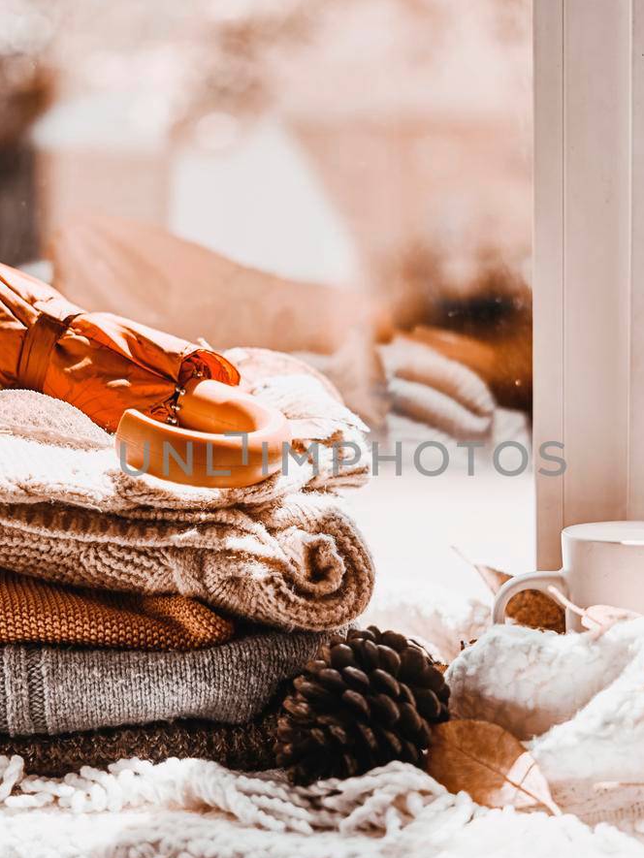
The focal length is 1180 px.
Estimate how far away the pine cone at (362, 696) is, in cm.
56.5
